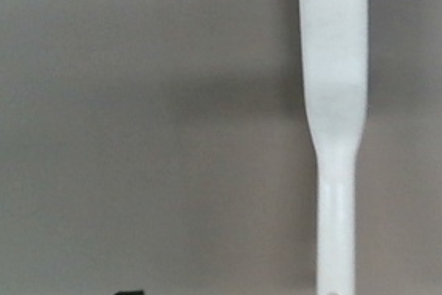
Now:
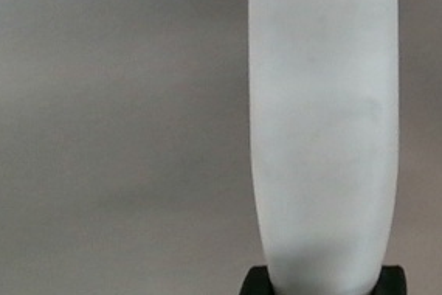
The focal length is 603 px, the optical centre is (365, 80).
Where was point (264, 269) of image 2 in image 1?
on the gripper
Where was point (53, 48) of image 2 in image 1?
out of view
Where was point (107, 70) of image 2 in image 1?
out of view
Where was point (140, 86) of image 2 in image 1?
out of view
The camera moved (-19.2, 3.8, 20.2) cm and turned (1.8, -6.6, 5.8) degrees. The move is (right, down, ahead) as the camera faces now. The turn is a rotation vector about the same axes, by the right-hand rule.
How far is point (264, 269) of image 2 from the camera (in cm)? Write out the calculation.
Same point in image 1: it moves with the camera, so can't triangulate
Estimated depth ≈ 15.9 cm
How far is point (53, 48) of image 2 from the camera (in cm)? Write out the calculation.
Same point in image 1: out of view, so can't triangulate
Estimated depth ≈ 24.2 cm
